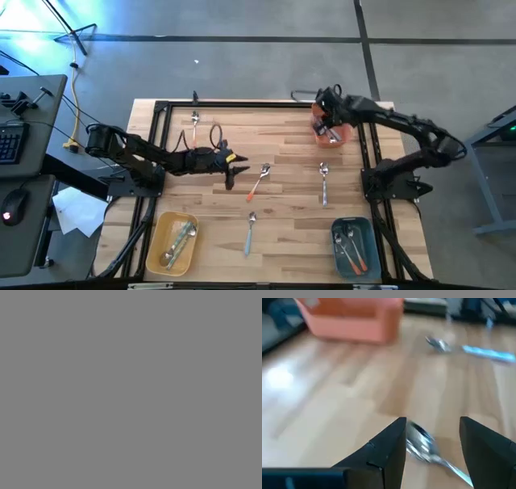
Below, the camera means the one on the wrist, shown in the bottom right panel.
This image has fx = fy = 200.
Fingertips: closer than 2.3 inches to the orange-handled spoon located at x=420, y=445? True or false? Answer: False.
